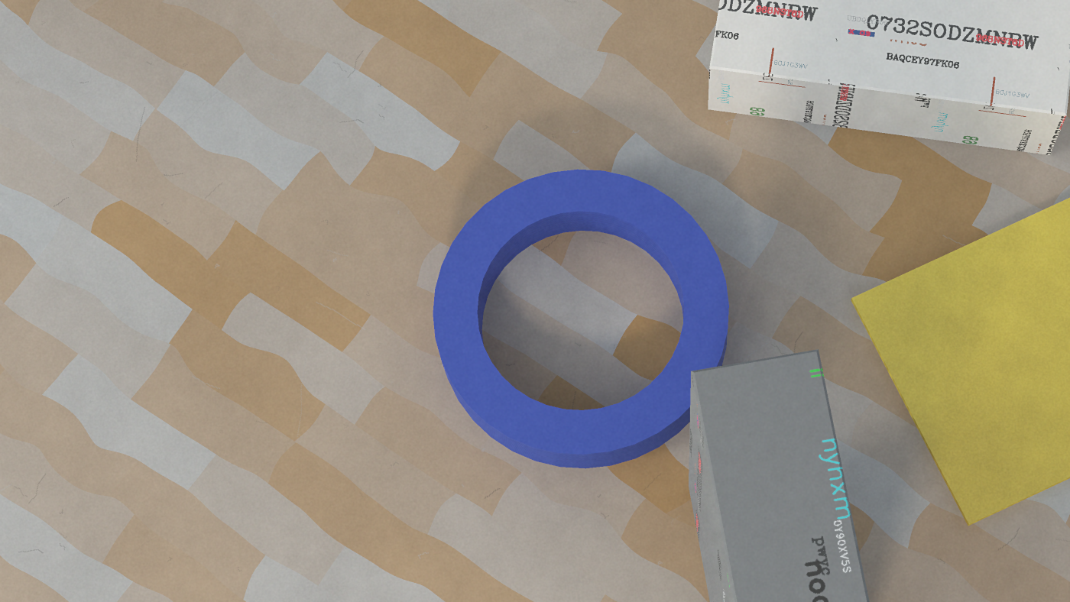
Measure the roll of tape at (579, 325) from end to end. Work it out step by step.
Physical size: about 11.1 cm
Opposite edges: (572, 466), (588, 170)
Apparent size = sqrt((588 - 572)^2 + (466 - 170)^2) = 296 px
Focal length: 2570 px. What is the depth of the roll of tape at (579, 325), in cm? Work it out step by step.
Distance = focal length * physical size / apparent size = 2570 * 11.1 / 296 = 96.4 cm
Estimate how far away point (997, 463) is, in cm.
94.1
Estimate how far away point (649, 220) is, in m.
0.95
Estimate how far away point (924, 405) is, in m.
0.95
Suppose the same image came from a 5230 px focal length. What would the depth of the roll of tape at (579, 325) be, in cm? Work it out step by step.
Distance = focal length * physical size / apparent size = 5230 * 11.1 / 296 = 196.1 cm
